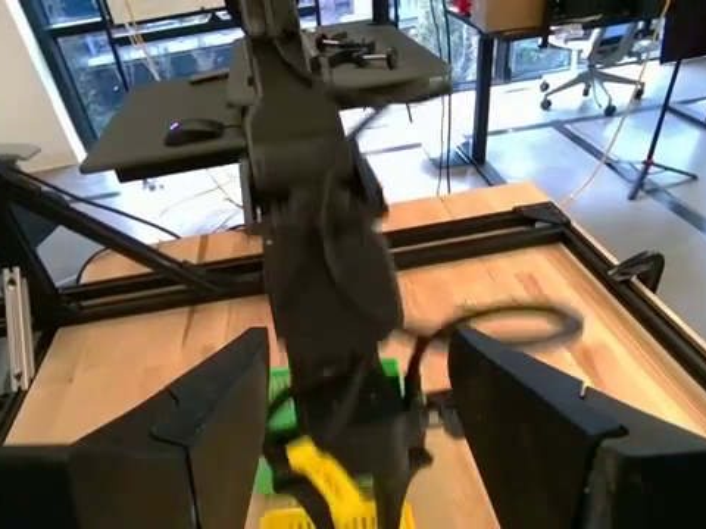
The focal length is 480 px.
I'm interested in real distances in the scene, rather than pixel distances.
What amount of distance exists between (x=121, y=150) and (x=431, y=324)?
0.764m

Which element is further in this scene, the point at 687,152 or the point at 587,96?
the point at 587,96

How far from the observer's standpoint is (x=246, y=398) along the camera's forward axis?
0.082 meters

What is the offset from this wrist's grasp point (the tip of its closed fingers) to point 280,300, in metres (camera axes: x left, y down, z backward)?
(0.037, -0.002, -0.108)

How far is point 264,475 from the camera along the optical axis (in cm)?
40.1

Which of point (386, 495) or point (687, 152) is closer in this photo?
point (386, 495)

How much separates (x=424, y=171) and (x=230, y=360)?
9.067ft

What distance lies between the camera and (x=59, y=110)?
307.7cm

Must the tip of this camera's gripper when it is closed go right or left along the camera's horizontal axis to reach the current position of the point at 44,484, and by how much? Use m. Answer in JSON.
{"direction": "left", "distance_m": 0.026}

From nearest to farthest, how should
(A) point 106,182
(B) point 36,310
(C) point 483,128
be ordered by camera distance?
(B) point 36,310
(C) point 483,128
(A) point 106,182

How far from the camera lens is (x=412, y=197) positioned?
2537 mm

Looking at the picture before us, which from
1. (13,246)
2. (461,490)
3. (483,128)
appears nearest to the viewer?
(461,490)

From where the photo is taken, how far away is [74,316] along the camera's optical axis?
0.630 metres

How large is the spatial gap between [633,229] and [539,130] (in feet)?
3.830

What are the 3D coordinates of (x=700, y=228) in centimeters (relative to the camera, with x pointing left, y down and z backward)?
(-151.7, -15.8, -217.2)

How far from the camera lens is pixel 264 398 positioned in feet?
0.318

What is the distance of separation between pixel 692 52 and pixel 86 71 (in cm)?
354.4

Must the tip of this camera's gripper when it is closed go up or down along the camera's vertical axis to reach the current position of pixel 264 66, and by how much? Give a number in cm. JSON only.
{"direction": "up", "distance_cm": 14.7}

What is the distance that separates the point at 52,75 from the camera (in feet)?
9.937

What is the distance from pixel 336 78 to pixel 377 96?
9.7 centimetres

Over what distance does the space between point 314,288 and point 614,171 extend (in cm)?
284.4

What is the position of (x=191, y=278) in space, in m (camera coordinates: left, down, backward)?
(0.219, 0.019, -0.633)

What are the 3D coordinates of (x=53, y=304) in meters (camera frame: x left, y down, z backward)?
(0.403, 0.054, -0.612)

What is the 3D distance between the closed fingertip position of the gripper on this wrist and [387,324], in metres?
0.117

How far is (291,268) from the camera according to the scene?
219 mm

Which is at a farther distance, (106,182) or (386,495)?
(106,182)

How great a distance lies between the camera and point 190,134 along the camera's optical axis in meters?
0.959
